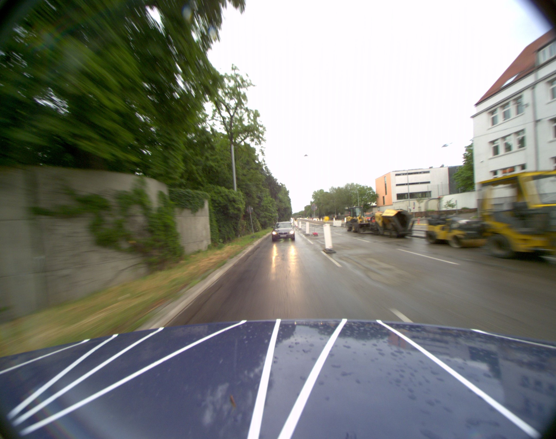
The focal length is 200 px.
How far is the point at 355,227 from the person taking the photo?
754 inches

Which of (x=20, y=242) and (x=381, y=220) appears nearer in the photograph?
(x=20, y=242)

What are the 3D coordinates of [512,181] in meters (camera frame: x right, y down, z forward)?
(7.07, -1.22, 5.91)

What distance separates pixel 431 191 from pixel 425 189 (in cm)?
798

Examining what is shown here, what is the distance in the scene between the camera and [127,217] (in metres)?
6.79

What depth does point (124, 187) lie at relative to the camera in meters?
6.79

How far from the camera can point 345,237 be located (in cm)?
1558

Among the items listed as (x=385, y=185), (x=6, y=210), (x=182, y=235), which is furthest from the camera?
(x=385, y=185)

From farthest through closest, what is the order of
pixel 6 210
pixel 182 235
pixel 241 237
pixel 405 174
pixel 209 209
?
pixel 405 174
pixel 241 237
pixel 209 209
pixel 182 235
pixel 6 210

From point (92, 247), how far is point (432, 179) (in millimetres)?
74569

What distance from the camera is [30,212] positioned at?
212 inches

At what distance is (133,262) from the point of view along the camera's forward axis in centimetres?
688

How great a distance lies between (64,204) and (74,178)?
0.82 m

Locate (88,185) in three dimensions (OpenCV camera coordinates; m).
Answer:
(-5.90, -1.12, 6.06)

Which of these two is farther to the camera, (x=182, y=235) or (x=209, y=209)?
(x=209, y=209)

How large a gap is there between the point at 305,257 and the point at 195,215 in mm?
7107

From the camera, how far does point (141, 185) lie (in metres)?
7.26

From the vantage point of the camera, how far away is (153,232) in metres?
7.53

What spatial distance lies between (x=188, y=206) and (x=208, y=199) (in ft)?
6.82

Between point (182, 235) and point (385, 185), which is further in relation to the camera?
point (385, 185)

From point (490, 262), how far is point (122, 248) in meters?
12.3

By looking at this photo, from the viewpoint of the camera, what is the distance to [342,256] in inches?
319

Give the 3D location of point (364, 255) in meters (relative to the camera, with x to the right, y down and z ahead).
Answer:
(3.55, 1.42, 8.09)
